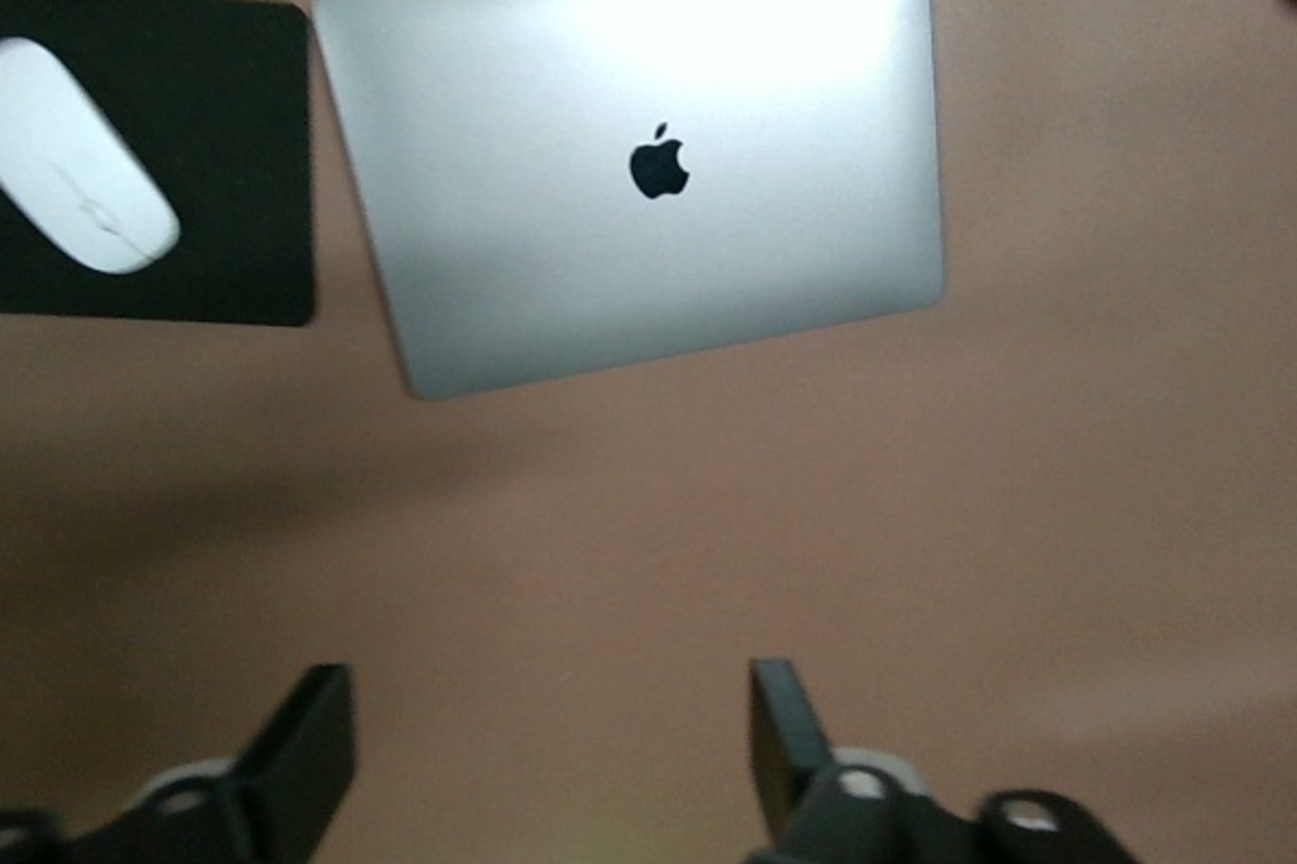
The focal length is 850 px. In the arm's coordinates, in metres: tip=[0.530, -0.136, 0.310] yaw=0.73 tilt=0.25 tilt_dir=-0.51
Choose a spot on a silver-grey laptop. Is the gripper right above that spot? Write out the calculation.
Silver-grey laptop: at (636, 149)
Going straight down, the gripper lands at: (539, 310)
Gap right in the picture ~ 0.054 m
Gap up in the picture ~ 0.083 m
Picture right, in the arm's axes = (cos(yaw), sin(yaw)) = (cos(0.73), sin(0.73)) = (0.745, 0.667)
Picture up, in the arm's axes = (-sin(yaw), cos(yaw)) = (-0.667, 0.745)
Move = gap right * picture right + gap up * picture up = 0.054 * (0.745, 0.667) + 0.083 * (-0.667, 0.745) = (-0.015, 0.098) m
Target = tip + move = (0.530, -0.136) + (-0.015, 0.098) = (0.515, -0.038) m
Length of the move = sqrt((-0.015)**2 + 0.098**2) = 0.099 m
Lined up (within 0.02 m)? 0.099 >= 0.02, so no
